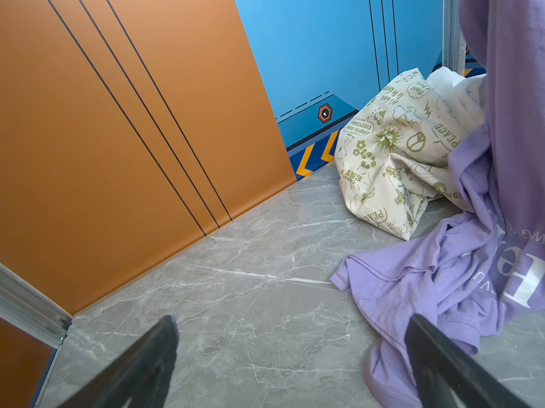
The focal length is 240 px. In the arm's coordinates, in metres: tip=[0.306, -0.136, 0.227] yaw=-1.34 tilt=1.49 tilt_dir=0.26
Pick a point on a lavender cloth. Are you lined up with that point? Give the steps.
Lavender cloth: at (501, 262)
Where the gripper would land, going straight down: below the picture
Offset right in the picture ≈ 0.195 m
Offset up in the picture ≈ 0.134 m
Picture right, in the arm's axes = (cos(yaw), sin(yaw)) = (cos(-1.34), sin(-1.34)) = (0.229, -0.973)
Picture up, in the arm's axes = (-sin(yaw), cos(yaw)) = (0.973, 0.229)
Move = offset right × picture right + offset up × picture up = 0.195 × (0.229, -0.973) + 0.134 × (0.973, 0.229) = (0.175, -0.159) m
Goal = tip + move = (0.306, -0.136) + (0.175, -0.159) = (0.481, -0.295) m
Distance to move = √(0.175² + (-0.159)²) = 0.236 m
Lined up (within 0.02 m)? 0.236 ≥ 0.02, so no
